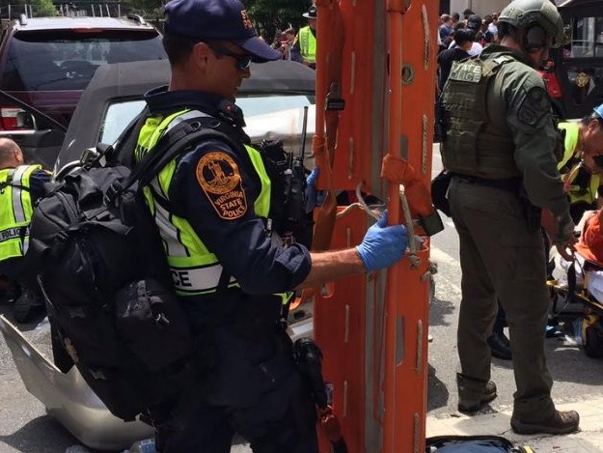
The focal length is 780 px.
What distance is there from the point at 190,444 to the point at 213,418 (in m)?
0.09

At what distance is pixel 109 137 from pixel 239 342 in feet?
9.55

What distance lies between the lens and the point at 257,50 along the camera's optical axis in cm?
214

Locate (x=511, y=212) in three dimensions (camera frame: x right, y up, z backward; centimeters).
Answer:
(90, 6, -329)

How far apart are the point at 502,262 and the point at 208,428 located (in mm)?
1647

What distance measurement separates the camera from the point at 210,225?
1950 millimetres

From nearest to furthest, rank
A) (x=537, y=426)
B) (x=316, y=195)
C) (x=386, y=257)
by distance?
(x=386, y=257), (x=316, y=195), (x=537, y=426)

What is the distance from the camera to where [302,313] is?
12.2 feet

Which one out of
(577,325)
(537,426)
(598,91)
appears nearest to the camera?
(537,426)

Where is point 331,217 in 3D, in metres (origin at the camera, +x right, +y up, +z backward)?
(0.09, 0.03, -2.41)

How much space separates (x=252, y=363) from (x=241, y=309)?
15 cm

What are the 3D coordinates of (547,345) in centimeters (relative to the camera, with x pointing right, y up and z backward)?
(145, -70, -452)

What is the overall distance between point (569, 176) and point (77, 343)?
3041 mm

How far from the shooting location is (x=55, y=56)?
7.49 m

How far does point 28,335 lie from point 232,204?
100 inches

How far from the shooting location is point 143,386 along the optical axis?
7.03 feet

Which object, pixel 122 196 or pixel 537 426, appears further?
pixel 537 426

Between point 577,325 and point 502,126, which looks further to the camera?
point 577,325

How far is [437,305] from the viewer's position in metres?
5.29

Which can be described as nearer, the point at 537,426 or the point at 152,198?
the point at 152,198

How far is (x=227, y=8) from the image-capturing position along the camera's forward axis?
2.10 metres

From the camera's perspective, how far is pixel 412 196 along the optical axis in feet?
6.77

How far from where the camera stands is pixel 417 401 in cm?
223
